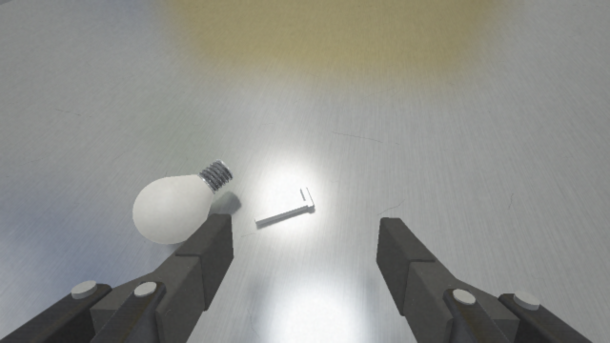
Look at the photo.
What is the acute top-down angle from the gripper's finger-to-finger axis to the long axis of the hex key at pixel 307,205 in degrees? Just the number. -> 20
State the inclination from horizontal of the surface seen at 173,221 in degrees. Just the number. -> 59
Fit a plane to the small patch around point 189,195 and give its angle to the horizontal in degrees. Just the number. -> 49
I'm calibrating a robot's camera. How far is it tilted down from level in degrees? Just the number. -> 52
